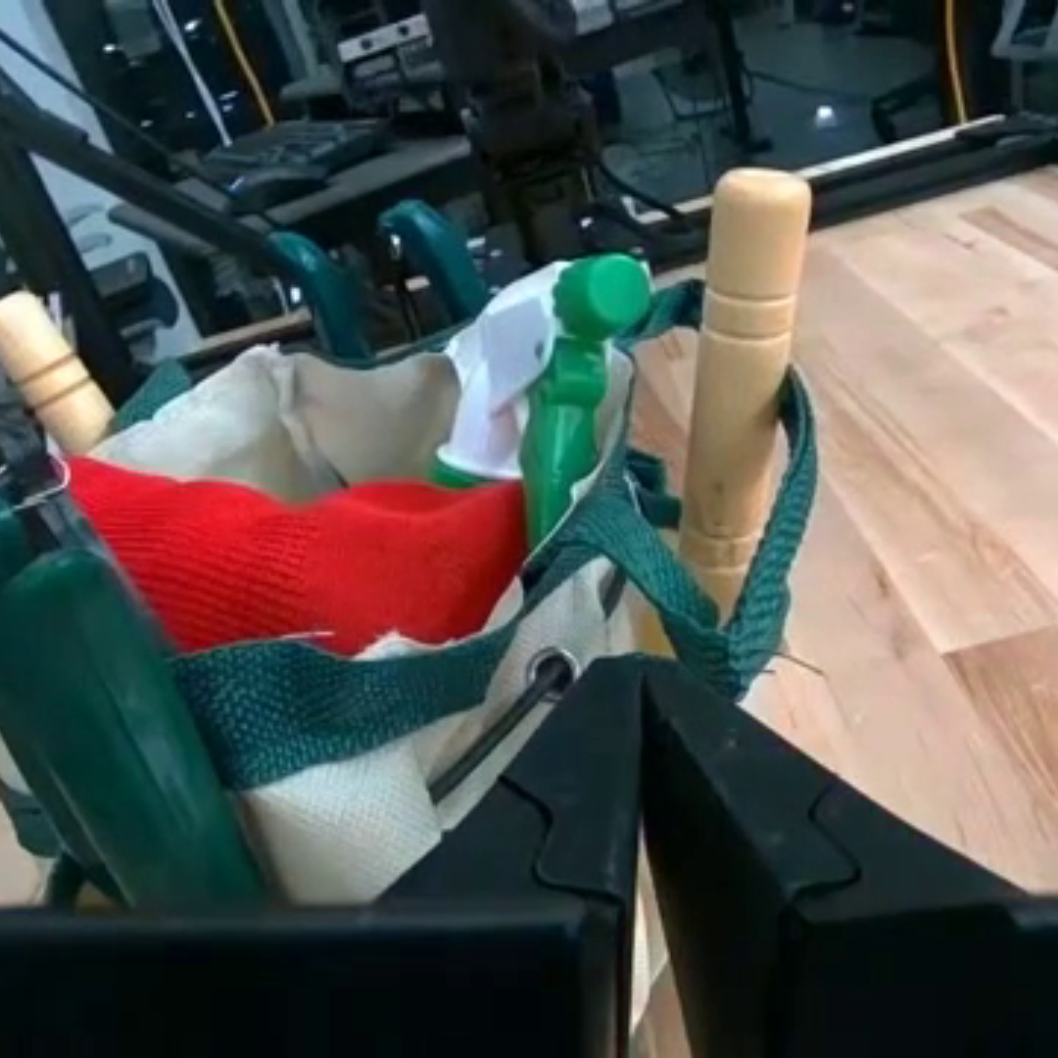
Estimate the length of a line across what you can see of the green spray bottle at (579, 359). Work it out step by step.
Physical size ≈ 5.4 cm
Edge pixels: (526, 518), (616, 254)
Size in pixels = √((616 − 526)² + (518 − 254)²) = 279 px
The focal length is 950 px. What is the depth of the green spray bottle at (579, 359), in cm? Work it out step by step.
Distance = focal length × physical size ÷ size in pixels = 950 × 5.4 ÷ 279 = 18.4 cm
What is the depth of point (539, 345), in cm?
18.8
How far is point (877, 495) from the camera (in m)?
0.393
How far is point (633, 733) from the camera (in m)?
0.083
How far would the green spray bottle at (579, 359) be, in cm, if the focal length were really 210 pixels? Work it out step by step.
Distance = focal length × physical size ÷ size in pixels = 210 × 5.4 ÷ 279 = 4.1 cm
